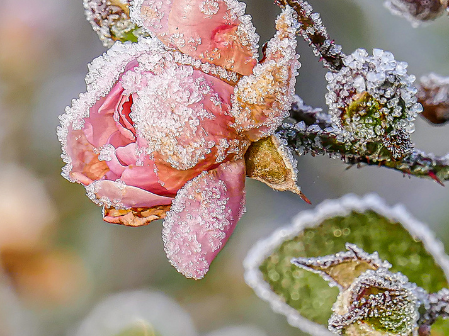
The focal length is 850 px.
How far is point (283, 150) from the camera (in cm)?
11.5
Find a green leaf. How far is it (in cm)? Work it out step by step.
Pixel: (335, 237)
Edges: (246, 268), (443, 249)
Span in the image = sqrt((443 - 246)**2 + (268 - 249)**2) = 198 px
Actual span ~ 3.6 cm
Depth = focal length * actual span / span in the image = 850 * 3.6 / 198 = 15.5 cm
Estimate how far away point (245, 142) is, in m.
0.12
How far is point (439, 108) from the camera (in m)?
0.13
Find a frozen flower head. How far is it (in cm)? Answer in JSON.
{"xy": [179, 115], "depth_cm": 11.5}
